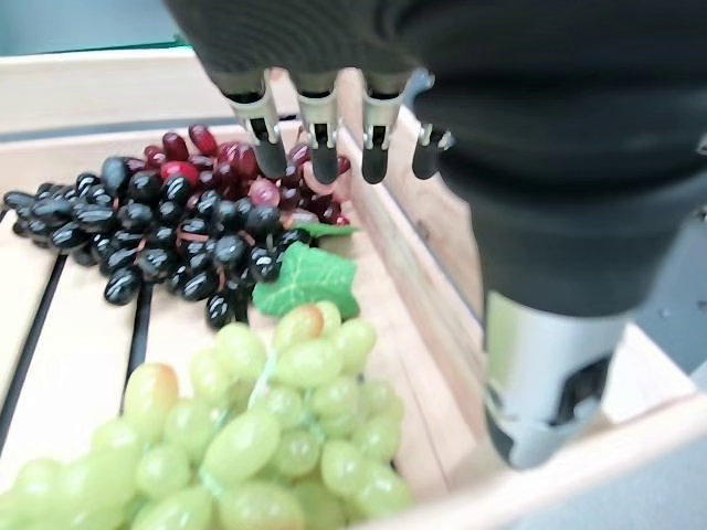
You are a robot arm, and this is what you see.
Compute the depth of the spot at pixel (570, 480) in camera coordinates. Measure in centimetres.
Around 9.8 cm.
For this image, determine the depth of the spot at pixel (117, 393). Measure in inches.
8.4 in.
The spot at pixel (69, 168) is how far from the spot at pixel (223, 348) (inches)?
Estimated: 11.5 in.
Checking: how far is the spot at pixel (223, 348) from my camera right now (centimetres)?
About 15.9 cm.
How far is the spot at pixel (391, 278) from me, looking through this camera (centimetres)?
29.5 cm or so.
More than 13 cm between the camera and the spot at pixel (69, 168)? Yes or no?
yes
